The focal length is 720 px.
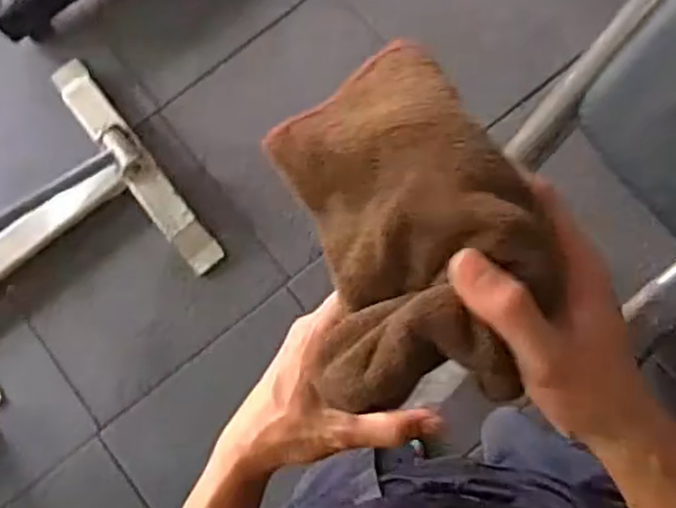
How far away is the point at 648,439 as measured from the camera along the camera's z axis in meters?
0.334

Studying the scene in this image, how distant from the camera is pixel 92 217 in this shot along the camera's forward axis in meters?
1.539

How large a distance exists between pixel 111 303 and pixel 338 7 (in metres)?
0.804

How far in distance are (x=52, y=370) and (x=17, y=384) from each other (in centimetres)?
7.4

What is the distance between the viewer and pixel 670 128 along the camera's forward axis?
0.787 meters

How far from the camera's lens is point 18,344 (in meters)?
1.491

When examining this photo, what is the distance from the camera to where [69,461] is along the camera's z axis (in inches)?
59.96

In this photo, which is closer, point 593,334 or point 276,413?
point 593,334

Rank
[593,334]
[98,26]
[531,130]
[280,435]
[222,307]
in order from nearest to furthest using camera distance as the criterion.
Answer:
[593,334], [280,435], [531,130], [222,307], [98,26]

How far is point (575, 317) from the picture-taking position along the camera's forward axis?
328 mm

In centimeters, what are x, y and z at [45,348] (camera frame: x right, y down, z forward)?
(-60.4, 19.5, 148.5)

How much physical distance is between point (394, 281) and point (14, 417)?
135.2 cm

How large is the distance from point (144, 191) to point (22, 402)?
503 millimetres

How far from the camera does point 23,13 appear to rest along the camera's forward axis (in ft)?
5.015

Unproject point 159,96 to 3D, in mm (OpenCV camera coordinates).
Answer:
(-391, -346, 1577)

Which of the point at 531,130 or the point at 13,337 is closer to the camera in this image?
the point at 531,130

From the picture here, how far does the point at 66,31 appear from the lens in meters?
1.587

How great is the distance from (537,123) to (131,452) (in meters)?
0.988

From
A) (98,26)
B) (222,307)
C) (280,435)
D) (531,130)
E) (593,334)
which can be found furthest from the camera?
(98,26)

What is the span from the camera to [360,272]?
363 millimetres

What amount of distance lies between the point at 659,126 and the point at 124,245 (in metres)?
1.080

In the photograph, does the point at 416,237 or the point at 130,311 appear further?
the point at 130,311

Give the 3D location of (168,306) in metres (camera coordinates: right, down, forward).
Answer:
(-0.346, 0.107, 1.469)
